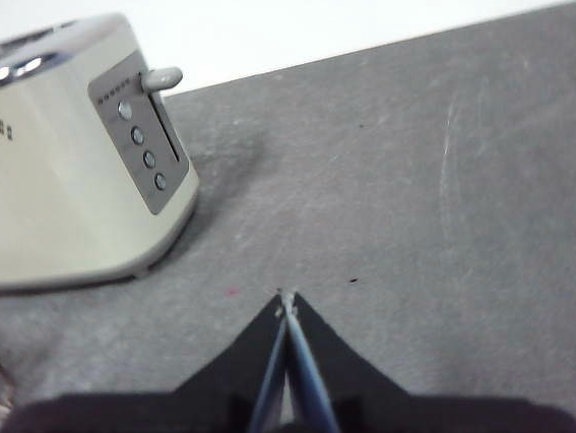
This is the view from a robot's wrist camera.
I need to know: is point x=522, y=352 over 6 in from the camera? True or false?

True.

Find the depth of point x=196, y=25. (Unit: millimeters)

750 mm.

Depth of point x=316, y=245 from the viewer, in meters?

0.35 m.

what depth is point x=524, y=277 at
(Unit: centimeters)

27 cm.

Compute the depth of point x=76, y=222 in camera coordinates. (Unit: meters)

0.34 m.

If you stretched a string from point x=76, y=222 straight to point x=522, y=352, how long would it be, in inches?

12 in.

